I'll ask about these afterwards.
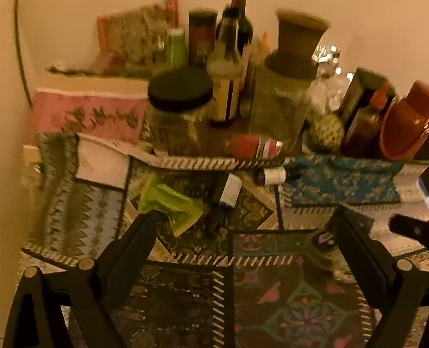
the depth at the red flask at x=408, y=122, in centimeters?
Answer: roughly 28 cm
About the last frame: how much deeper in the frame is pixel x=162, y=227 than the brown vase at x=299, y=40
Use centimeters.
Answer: roughly 8 cm
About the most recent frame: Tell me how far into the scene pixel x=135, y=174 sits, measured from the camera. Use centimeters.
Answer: roughly 34 cm
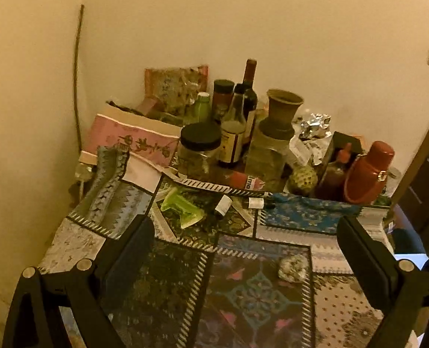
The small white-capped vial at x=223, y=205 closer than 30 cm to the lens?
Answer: no
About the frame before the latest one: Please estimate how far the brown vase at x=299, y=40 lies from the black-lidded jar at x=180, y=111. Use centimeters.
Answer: roughly 18 cm
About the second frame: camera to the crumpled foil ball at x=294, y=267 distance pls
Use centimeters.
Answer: roughly 39 cm
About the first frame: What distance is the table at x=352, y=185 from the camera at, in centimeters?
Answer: roughly 38 cm
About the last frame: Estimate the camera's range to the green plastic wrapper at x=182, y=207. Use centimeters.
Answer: roughly 49 cm
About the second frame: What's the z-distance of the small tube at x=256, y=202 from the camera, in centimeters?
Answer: roughly 51 cm
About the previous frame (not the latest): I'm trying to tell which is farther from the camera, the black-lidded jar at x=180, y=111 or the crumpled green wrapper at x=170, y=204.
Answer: the crumpled green wrapper
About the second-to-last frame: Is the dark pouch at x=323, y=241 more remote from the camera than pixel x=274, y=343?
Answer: yes
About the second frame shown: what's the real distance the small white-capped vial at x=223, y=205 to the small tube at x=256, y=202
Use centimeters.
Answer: roughly 8 cm
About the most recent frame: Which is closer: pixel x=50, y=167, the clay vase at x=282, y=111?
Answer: the clay vase at x=282, y=111
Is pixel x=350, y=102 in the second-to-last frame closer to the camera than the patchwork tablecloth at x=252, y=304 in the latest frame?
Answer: no
